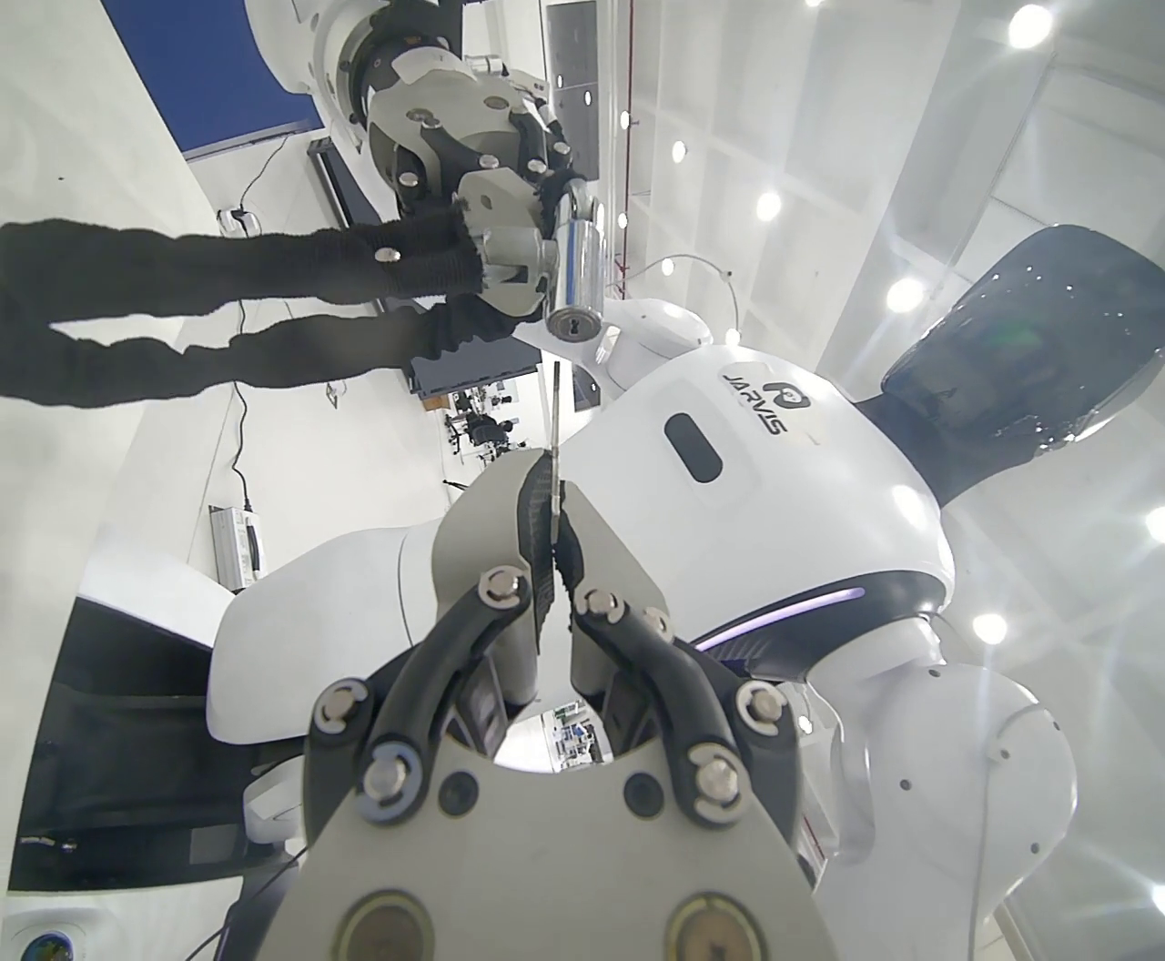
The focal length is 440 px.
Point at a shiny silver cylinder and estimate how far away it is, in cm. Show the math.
Location: (580, 278)
Endpoints: (558, 259), (604, 264)
Apparent size = sqrt((604 - 558)**2 + (264 - 259)**2) = 46 px
Physical size ~ 1.4 cm
Depth = focal length * physical size / apparent size = 440 * 1.4 / 46 = 13.4 cm
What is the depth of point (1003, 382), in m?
0.338
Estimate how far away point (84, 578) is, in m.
0.493
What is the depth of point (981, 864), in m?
0.202
